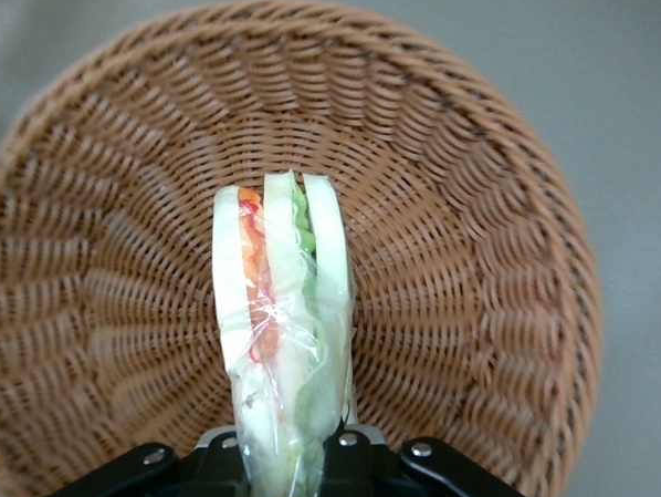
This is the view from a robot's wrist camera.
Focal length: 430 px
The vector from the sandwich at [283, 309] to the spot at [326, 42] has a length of 124 millimetres.
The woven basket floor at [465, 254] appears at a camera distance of 227 millimetres.
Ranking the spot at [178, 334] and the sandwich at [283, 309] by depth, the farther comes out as the spot at [178, 334].
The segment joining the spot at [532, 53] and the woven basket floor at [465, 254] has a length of 119 millimetres.
